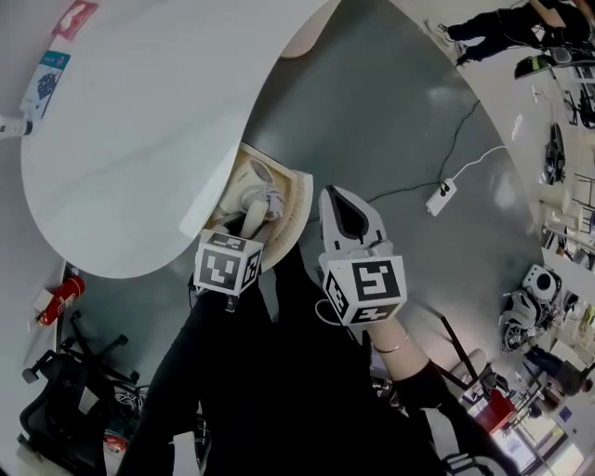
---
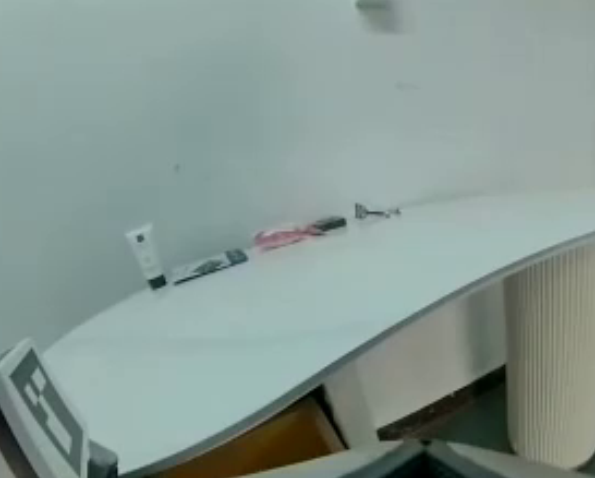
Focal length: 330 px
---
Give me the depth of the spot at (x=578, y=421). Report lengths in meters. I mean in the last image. 0.499
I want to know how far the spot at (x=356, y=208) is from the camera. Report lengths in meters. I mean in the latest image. 0.820
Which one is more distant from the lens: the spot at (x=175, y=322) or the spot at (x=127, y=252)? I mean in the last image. spot at (x=127, y=252)
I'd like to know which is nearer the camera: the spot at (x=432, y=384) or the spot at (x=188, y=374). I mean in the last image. spot at (x=188, y=374)
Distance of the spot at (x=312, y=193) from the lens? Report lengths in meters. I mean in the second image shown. 0.809
